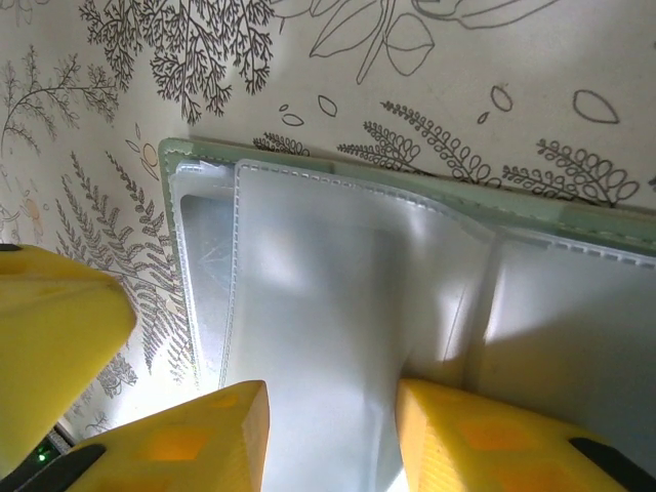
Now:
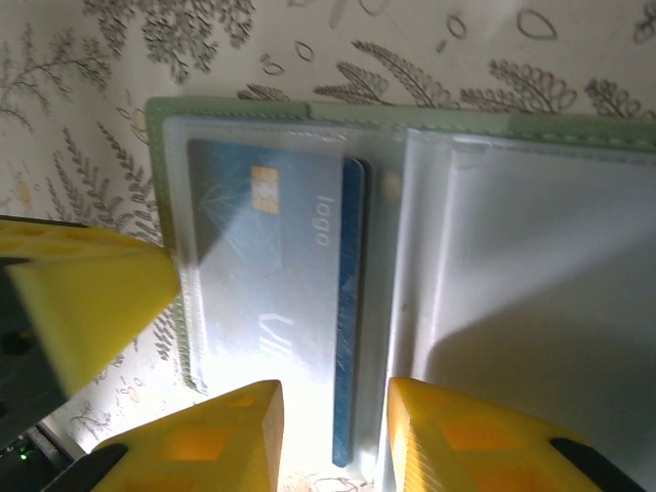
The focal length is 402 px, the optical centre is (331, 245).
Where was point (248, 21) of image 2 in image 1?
[265, 67]
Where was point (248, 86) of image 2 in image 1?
[265, 135]
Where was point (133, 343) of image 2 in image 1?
[147, 367]
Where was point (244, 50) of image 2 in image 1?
[260, 97]
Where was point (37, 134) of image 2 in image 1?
[44, 156]
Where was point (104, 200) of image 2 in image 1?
[114, 228]
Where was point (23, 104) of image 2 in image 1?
[29, 124]
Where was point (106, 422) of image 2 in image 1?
hidden
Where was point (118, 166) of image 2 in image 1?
[128, 197]
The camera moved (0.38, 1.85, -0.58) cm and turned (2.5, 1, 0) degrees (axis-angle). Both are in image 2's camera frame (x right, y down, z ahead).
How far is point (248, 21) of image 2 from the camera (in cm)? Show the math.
Same point in image 1: (265, 67)
Lens distortion: small
Corrected for the turn = (265, 67) rotated by (-2.5, -1, 0) degrees = (259, 87)
Shift in y = 87 − 21 = 66 px
Pixels from centre = 87 − 245 = -158 px
Depth = (focal length × move down − pixels from centre × move ahead) ÷ shift = (402 × 1.85 − (-158) × (-0.58)) ÷ 66 = (743.7 − 91.64) ÷ 66 = 652.06 ÷ 66 = 9.9 cm
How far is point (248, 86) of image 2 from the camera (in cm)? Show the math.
Same point in image 1: (265, 135)
Lens distortion: small
Corrected for the turn = (265, 135) rotated by (-2.5, -1, 0) degrees = (259, 153)
Shift in y = 153 − 86 = 67 px
Pixels from centre = 153 − 245 = -92 px
Depth = (focal length × move down − pixels from centre × move ahead) ÷ shift = (402 × 1.85 − (-92) × (-0.58)) ÷ 67 = (743.7 − 53.36) ÷ 67 = 690.34 ÷ 67 = 10.3 cm
